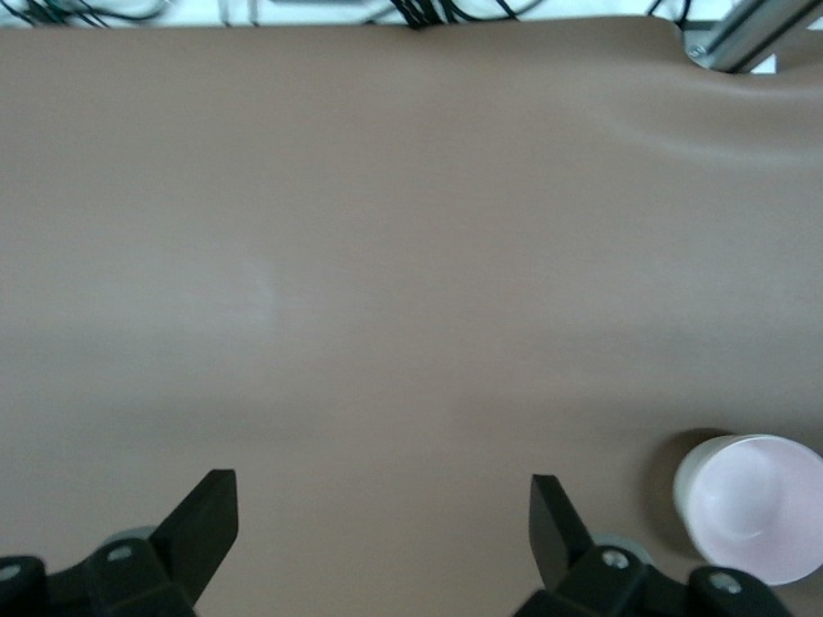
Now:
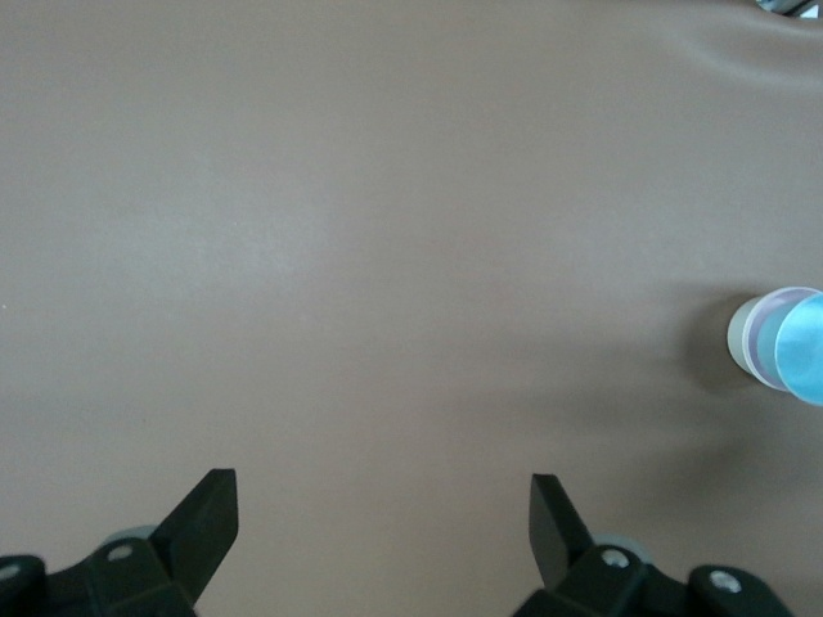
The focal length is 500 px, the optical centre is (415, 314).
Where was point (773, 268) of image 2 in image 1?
[737, 392]
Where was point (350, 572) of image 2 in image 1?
out of view
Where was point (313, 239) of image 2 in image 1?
[136, 361]
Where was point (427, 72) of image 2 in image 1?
[274, 154]
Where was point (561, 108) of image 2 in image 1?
[441, 191]
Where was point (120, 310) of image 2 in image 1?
out of view
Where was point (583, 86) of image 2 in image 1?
[469, 162]
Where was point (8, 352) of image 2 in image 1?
out of view
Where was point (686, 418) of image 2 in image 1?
hidden
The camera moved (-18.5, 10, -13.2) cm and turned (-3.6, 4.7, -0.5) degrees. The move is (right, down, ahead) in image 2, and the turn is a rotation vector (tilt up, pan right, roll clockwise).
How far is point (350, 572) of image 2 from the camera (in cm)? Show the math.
Match in image 1: out of view, so can't triangulate
Depth ≈ 59.6 cm
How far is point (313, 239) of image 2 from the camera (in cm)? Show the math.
Match in image 1: (136, 361)
Lens distortion: small
Corrected for the turn = (136, 361) rotated by (3.6, -4.7, 0.5) degrees = (80, 328)
Parallax in x = 80 - 313 = -233 px
Pixels from centre = 80 - 415 = -335 px
Depth = (focal length * move right - pixels from centre * move ahead) / parallax = (500 * (-18.5) - (-335) * (-13.2)) / (-233) = (-9250 - 4422) / (-233) = -13672 / (-233) = 58.7 cm
